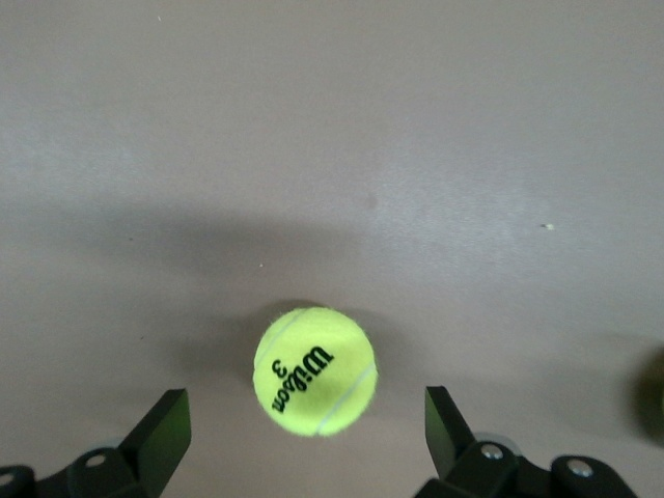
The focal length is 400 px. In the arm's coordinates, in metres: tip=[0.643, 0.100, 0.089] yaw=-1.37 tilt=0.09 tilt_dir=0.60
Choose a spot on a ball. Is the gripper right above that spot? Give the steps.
Ball: at (314, 362)
Where the gripper would land: (313, 375)
Error right in the picture ≈ 0.001 m
Error up in the picture ≈ 0.006 m
Picture right, in the arm's axes = (cos(yaw), sin(yaw)) = (cos(-1.37), sin(-1.37)) = (0.199, -0.980)
Picture up, in the arm's axes = (-sin(yaw), cos(yaw)) = (0.980, 0.199)
Move = error right × picture right + error up × picture up = 0.001 × (0.199, -0.980) + 0.006 × (0.980, 0.199) = (0.006, 0.000) m
New position = tip + move = (0.643, 0.100) + (0.006, 0.000) = (0.649, 0.100) m
Distance to move = √(0.006² + 0.000²) = 0.006 m
Lined up (within 0.02 m)? 0.006 < 0.02, so yes
